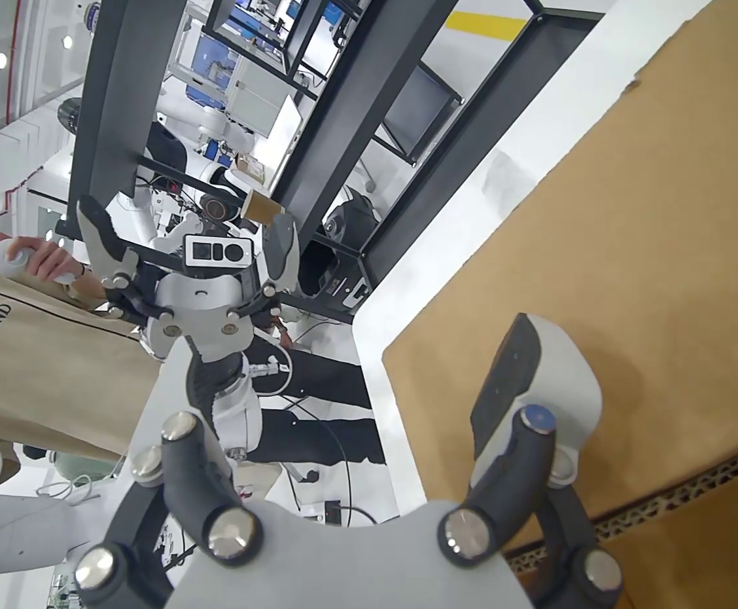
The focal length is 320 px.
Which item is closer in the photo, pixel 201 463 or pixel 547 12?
pixel 201 463

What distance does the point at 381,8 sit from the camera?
60.2cm

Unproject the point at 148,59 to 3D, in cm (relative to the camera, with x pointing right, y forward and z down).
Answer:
(-33.7, 44.7, -37.1)

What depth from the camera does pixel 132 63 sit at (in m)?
0.397

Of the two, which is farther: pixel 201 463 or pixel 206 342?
pixel 206 342

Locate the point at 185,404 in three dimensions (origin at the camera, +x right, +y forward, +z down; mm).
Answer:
(-51, 86, 28)

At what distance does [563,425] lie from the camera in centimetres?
7.7

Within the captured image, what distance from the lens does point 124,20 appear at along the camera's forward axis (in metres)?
0.323

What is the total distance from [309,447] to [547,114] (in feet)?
2.916

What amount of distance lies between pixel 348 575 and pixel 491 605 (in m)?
0.026

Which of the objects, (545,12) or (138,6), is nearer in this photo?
(138,6)

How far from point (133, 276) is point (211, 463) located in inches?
6.93

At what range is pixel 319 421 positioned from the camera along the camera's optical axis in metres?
0.925

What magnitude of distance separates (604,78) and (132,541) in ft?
1.552

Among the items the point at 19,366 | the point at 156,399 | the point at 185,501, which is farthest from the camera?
the point at 19,366

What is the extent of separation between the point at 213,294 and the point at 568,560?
23.5cm

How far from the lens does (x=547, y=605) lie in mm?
62

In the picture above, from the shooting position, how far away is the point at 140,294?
19.9 cm

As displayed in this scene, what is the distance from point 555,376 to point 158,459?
0.327 feet

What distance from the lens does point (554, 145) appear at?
0.336 m

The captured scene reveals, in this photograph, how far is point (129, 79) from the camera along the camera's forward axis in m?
0.412

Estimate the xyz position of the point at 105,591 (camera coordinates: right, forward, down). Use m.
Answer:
(-0.052, 0.056, 0.057)

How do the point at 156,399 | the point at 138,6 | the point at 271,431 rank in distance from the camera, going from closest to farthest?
the point at 156,399
the point at 138,6
the point at 271,431
